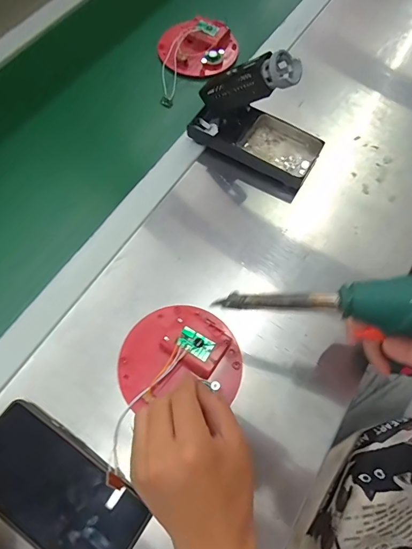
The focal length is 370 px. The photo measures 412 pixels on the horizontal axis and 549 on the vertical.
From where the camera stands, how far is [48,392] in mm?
360

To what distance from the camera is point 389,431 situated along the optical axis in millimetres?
418

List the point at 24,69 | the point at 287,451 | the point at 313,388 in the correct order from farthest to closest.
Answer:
the point at 24,69 > the point at 287,451 > the point at 313,388

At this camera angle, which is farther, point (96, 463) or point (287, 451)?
point (287, 451)

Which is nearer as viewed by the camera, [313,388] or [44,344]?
[44,344]

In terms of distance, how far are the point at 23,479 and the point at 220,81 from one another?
0.45m

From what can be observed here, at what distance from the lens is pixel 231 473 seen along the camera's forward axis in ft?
0.87

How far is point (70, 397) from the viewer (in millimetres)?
362

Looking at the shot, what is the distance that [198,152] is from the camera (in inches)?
19.34

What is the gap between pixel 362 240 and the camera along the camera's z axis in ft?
1.47

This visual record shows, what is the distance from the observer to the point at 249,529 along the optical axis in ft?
0.88

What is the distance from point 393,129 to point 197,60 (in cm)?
30.8

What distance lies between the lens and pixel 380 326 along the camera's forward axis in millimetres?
274

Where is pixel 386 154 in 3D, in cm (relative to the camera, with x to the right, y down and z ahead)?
(24.6, -16.3, 50.0)

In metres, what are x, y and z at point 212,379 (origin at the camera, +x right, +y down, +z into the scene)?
(0.007, 0.104, 0.362)

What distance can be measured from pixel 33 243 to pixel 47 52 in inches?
24.51

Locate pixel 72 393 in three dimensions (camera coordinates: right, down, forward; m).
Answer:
(-0.133, 0.118, 0.364)

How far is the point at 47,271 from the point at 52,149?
0.43m

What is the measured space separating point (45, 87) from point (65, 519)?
1305 mm

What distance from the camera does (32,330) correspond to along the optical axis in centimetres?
39.3

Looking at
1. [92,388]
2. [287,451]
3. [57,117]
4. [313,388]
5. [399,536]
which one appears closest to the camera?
[399,536]

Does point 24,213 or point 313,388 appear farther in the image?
point 24,213

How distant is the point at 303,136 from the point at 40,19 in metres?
0.54
